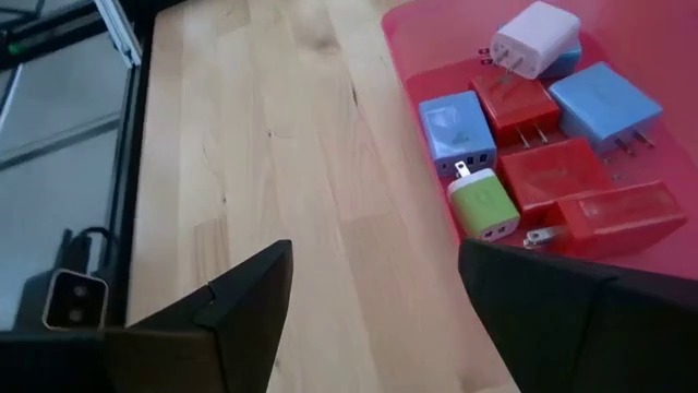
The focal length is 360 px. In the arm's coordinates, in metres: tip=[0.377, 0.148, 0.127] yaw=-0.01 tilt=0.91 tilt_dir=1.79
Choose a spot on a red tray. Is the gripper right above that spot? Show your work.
Red tray: at (638, 34)
Where the gripper would land: (424, 328)
Error right in the image ≈ 0.184 m
Error up in the image ≈ 0.203 m
Image right, in the arm's axes = (cos(yaw), sin(yaw)) = (cos(-0.01), sin(-0.01)) = (1.000, -0.010)
Image up, in the arm's axes = (-sin(yaw), cos(yaw)) = (0.010, 1.000)
Move = error right * image right + error up * image up = 0.184 * (1.000, -0.010) + 0.203 * (0.010, 1.000) = (0.186, 0.201) m
Goal = tip + move = (0.377, 0.148) + (0.186, 0.201) = (0.563, 0.349) m
Length of the move = sqrt(0.186^2 + 0.201^2) = 0.274 m
Lined up (within 0.02 m)? 0.274 >= 0.02, so no
